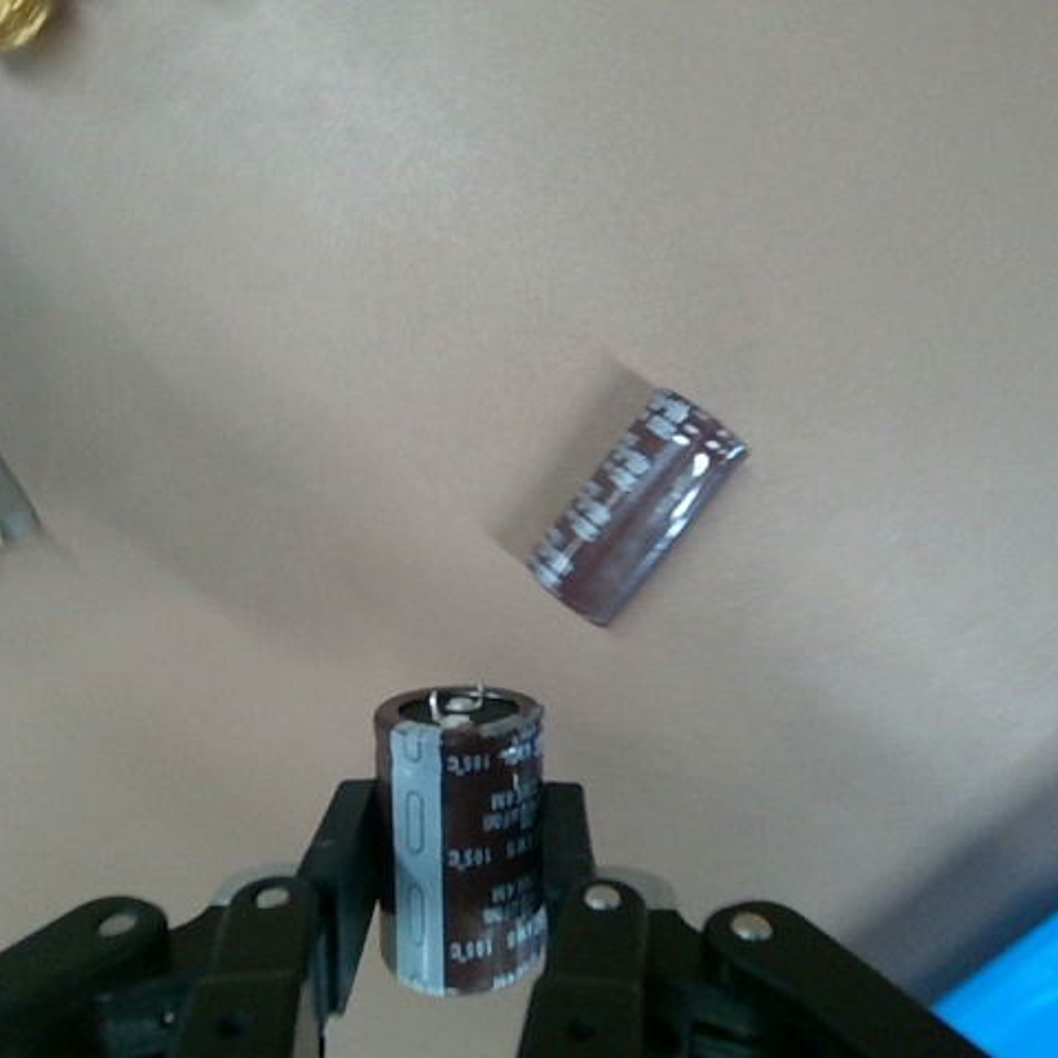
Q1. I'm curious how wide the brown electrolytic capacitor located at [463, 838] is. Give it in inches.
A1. 1.0in

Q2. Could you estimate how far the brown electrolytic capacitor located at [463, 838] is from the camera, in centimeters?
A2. 13.8cm

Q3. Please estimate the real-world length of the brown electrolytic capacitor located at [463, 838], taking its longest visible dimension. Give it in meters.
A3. 0.052m

